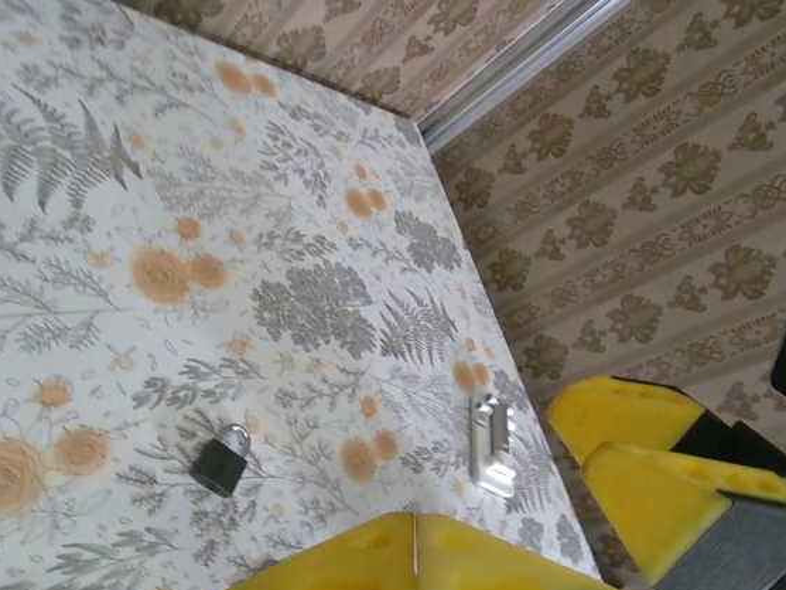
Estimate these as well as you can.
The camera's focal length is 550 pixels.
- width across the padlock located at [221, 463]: 3.2 centimeters
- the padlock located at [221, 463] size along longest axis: 5.1 centimeters
